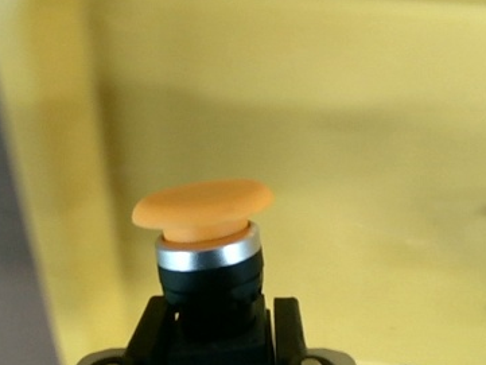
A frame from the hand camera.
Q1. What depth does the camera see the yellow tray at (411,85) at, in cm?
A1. 20.0 centimetres

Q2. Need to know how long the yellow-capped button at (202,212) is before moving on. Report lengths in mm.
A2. 40 millimetres

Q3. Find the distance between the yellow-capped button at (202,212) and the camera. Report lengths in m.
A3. 0.144 metres

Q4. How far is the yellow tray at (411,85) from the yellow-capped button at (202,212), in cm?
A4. 10.1 centimetres

